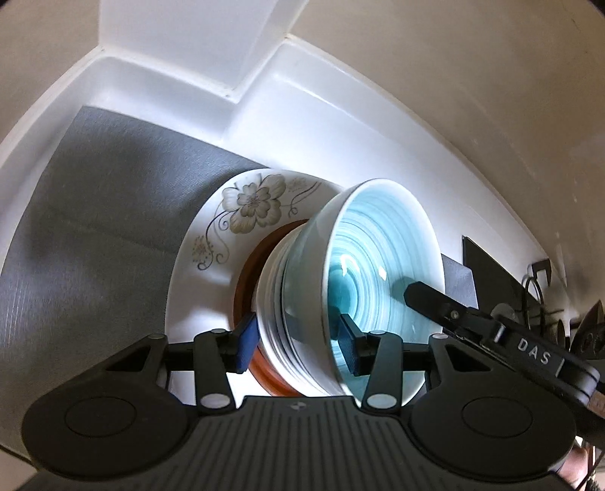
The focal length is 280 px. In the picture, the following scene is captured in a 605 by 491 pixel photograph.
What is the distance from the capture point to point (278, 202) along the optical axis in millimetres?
223

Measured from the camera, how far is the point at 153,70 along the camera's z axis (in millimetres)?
190

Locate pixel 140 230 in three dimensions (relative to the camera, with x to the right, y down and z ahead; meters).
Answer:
(-0.119, -0.018, 0.191)

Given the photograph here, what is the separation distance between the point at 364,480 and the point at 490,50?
1.290ft

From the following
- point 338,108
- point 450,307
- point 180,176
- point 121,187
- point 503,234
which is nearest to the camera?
point 450,307

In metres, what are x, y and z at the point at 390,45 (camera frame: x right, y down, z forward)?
(0.109, -0.250, 0.260)

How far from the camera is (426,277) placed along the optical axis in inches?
7.28

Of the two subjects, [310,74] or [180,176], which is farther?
[310,74]

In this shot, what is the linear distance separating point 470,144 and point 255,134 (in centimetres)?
31.9

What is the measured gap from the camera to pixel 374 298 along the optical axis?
0.668 ft

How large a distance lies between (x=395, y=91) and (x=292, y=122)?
5.98 inches

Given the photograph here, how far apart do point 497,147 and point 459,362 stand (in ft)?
1.337

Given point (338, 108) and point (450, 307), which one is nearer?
point (450, 307)

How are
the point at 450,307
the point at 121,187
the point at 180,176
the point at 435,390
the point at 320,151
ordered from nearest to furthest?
the point at 435,390
the point at 450,307
the point at 121,187
the point at 180,176
the point at 320,151

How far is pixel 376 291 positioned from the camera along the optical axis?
0.203m

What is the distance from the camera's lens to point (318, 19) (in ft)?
0.816

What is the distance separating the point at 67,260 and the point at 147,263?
0.067m

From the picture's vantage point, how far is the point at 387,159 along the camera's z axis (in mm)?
353

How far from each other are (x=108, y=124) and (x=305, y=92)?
244 mm

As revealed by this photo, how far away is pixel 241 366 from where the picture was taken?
0.345 feet

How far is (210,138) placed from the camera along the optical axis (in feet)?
0.794

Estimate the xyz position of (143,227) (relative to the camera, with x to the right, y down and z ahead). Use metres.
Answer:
(-0.117, -0.020, 0.192)

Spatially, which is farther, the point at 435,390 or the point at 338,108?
the point at 338,108
